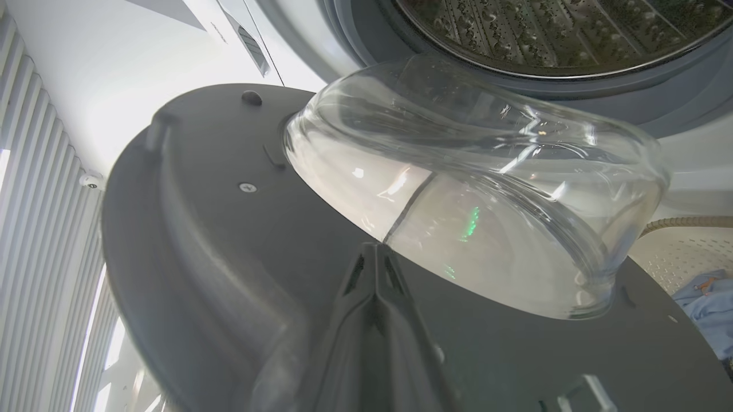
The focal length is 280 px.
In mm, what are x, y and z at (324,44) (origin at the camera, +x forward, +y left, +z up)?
(297, 42, 168)

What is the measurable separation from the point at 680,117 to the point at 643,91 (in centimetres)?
4.3

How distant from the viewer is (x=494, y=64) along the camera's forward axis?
0.358m

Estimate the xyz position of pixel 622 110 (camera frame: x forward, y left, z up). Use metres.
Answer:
(0.261, -0.246, 0.089)

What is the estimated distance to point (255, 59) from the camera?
1.284ft

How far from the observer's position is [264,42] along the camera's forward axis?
0.321 m

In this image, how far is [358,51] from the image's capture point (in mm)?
278

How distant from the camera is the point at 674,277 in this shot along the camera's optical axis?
38.5 cm

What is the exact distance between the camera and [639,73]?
257mm

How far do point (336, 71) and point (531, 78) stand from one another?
0.240 meters

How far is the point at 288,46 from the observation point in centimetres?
30.9

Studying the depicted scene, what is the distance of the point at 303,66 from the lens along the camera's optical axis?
0.347m

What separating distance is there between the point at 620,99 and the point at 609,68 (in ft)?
0.182

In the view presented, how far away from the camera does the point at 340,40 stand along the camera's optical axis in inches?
10.98

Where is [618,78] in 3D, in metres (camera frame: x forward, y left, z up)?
(0.278, -0.259, 0.128)
